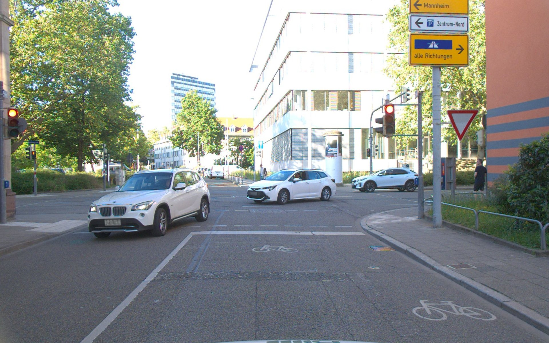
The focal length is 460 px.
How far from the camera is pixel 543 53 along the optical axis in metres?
14.4

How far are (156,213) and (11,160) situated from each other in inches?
269

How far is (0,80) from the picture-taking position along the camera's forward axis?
1399 centimetres

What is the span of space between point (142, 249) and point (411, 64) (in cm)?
719

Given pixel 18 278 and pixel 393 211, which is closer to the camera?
pixel 18 278

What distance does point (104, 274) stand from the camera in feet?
23.2

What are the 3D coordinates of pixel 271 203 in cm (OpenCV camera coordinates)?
(-34, 142, 1974)

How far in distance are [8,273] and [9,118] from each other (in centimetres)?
749

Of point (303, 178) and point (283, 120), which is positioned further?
point (283, 120)

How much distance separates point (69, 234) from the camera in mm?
12170

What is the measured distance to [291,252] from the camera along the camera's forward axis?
8.68 meters

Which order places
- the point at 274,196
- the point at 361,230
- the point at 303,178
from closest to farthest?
the point at 361,230, the point at 274,196, the point at 303,178

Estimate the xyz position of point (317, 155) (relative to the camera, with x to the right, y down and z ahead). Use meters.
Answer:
(3.92, -1.35, 47.46)

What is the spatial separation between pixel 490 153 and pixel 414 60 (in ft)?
25.8

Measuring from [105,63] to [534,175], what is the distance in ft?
98.5

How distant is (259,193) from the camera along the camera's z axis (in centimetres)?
1959

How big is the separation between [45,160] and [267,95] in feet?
122

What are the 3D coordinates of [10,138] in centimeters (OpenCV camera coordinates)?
(-787, -85, 1354)

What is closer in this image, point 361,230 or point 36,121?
point 361,230

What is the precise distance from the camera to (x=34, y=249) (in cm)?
982

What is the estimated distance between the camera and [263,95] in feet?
245

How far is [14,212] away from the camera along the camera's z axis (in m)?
14.5

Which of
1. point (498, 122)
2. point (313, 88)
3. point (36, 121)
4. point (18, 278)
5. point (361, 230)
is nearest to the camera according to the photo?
point (18, 278)
